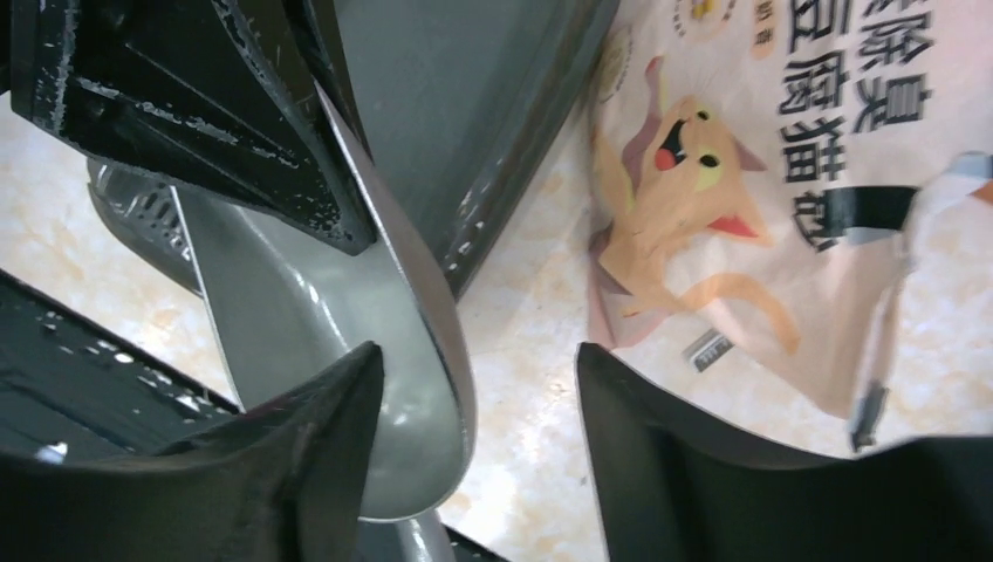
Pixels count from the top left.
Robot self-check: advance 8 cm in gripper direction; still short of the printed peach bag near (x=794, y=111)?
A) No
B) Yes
B
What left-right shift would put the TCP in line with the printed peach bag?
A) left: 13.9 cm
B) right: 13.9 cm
B
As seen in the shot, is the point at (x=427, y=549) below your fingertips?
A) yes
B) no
A
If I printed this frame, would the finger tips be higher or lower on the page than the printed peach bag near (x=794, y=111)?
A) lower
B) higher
A
